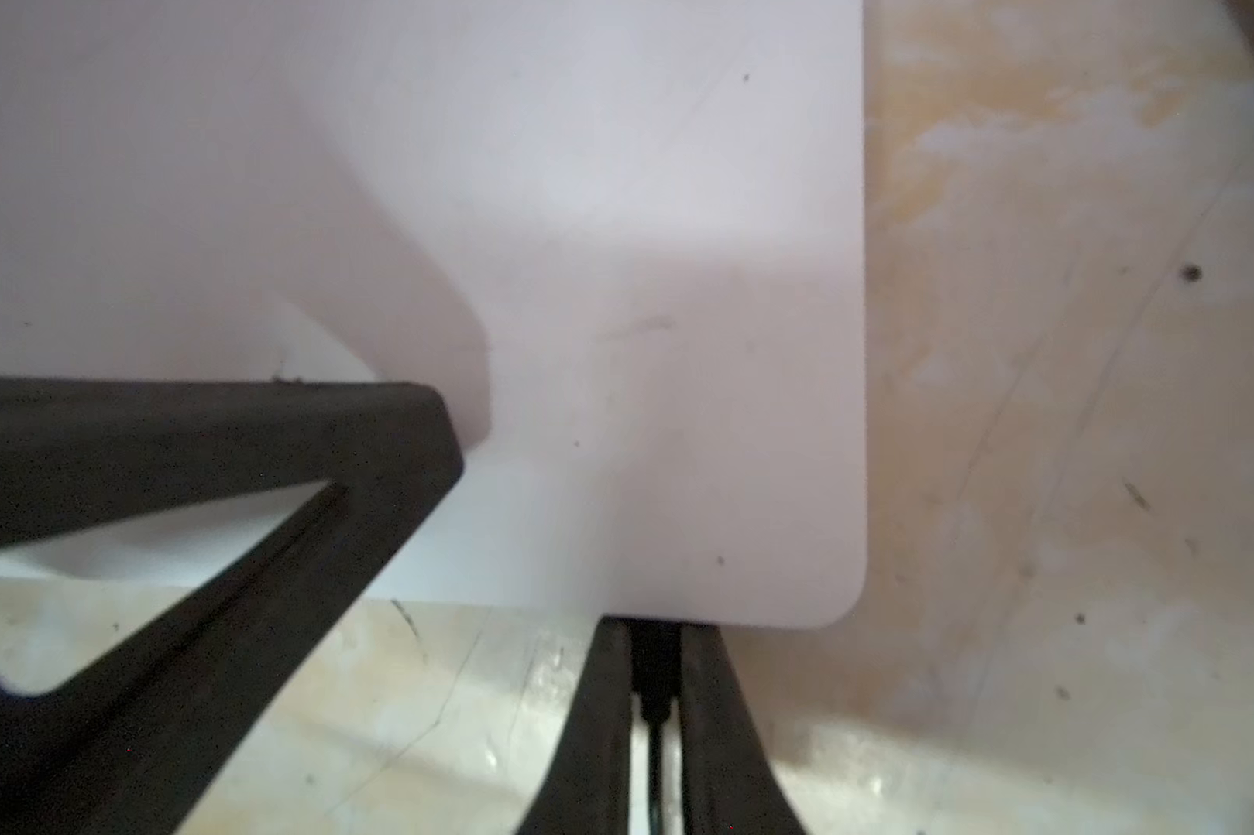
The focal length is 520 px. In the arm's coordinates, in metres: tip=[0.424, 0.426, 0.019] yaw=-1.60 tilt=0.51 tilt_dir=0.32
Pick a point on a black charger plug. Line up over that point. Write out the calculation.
Black charger plug: pixel (655, 665)
Going straight down, the gripper lands at: (653, 659)
Error right in the image: about 0.001 m
Error up in the image: about 0.002 m
Image right, in the arm's axes = (cos(yaw), sin(yaw)) = (cos(-1.60), sin(-1.60)) = (-0.029, -1.000)
Image up, in the arm's axes = (-sin(yaw), cos(yaw)) = (1.000, -0.029)
Move = error right * image right + error up * image up = 0.001 * (-0.029, -1.000) + 0.002 * (1.000, -0.029) = (0.002, -0.001) m
Target = tip + move = (0.424, 0.426) + (0.002, -0.001) = (0.426, 0.425) m
Distance to move = sqrt(0.002^2 + (-0.001)^2) = 0.002 m
Already lined up (within 0.02 m)? 0.002 < 0.02, so yes
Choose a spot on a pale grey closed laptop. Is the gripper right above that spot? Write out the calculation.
Pale grey closed laptop: pixel (627, 228)
Going straight down, the gripper lands at: (653, 659)
Error right in the image: about -0.002 m
Error up in the image: about 0.070 m
Image right, in the arm's axes = (cos(yaw), sin(yaw)) = (cos(-1.60), sin(-1.60)) = (-0.029, -1.000)
Image up, in the arm's axes = (-sin(yaw), cos(yaw)) = (1.000, -0.029)
Move = error right * image right + error up * image up = -0.002 * (-0.029, -1.000) + 0.070 * (1.000, -0.029) = (0.070, 0.000) m
Target = tip + move = (0.424, 0.426) + (0.070, 0.000) = (0.494, 0.426) m
Distance to move = sqrt(0.070^2 + 0.000^2) = 0.070 m
Lined up (within 0.02 m)? 0.070 >= 0.02, so no
